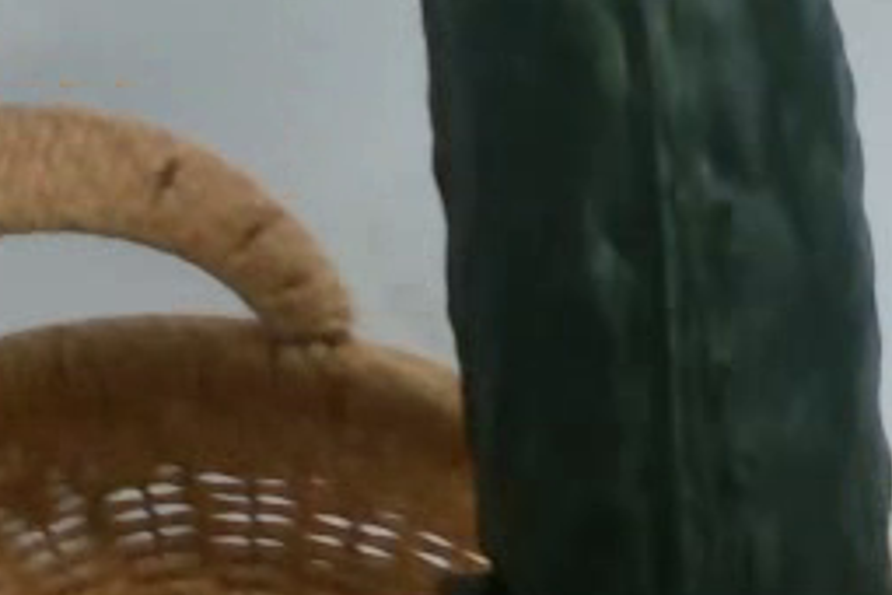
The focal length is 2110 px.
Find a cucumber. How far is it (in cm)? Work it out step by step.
Location: (645, 145)
Edges: (448, 302), (869, 262)
Size in the image = √((869 − 448)² + (302 − 262)²) = 423 px
Physical size ≈ 3.1 cm
Depth = focal length × physical size / size in the image = 2110 × 3.1 / 423 = 15.5 cm
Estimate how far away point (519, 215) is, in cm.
15.2
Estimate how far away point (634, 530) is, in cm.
14.7
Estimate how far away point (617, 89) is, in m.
0.148
